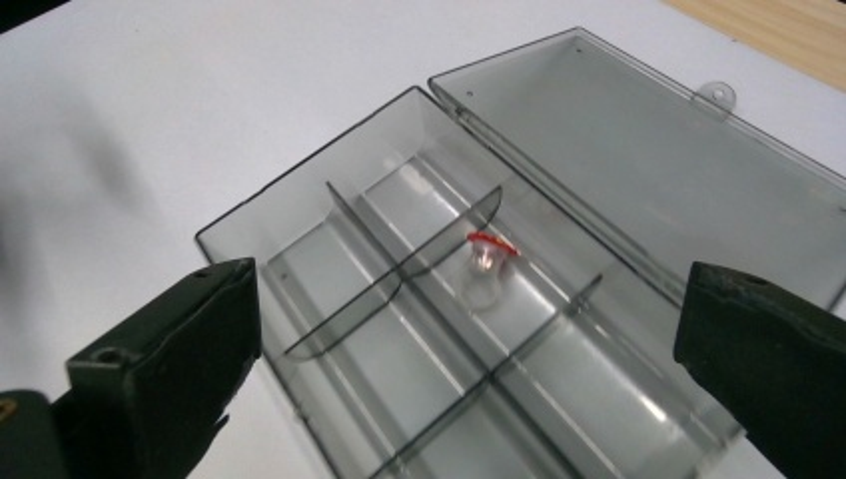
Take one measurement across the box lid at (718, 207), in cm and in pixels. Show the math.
Actual span ≈ 20.2 cm
Endpoints: (522, 48), (837, 303)
Span in pixels = √((837 − 522)² + (303 − 48)²) = 405 px
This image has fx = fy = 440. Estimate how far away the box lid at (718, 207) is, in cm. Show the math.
Depth = focal length × actual span ÷ span in pixels = 440 × 20.2 ÷ 405 = 21.9 cm
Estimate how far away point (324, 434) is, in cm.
18.5
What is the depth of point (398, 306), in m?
0.20
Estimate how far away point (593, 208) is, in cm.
21.4
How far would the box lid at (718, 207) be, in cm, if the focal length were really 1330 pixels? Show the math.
Depth = focal length × actual span ÷ span in pixels = 1330 × 20.2 ÷ 405 = 66.3 cm
